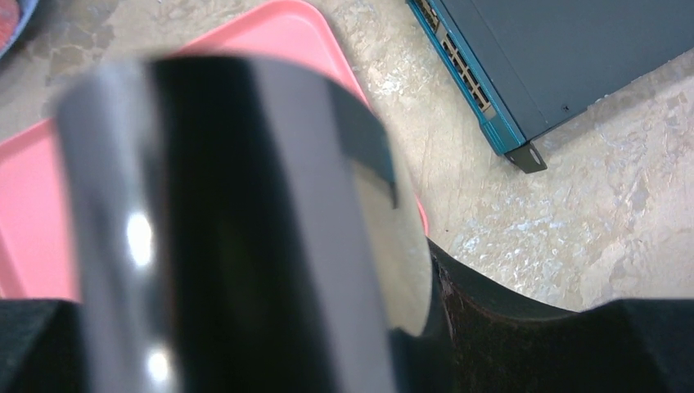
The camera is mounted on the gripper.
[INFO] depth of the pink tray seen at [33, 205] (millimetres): 273
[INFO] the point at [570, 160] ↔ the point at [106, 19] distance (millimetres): 373
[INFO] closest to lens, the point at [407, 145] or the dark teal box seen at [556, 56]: dark teal box seen at [556, 56]
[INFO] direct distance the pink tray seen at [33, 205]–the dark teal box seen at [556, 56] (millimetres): 390
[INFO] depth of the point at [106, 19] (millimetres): 280
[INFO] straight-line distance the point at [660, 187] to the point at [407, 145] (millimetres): 184
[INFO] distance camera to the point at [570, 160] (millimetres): 257
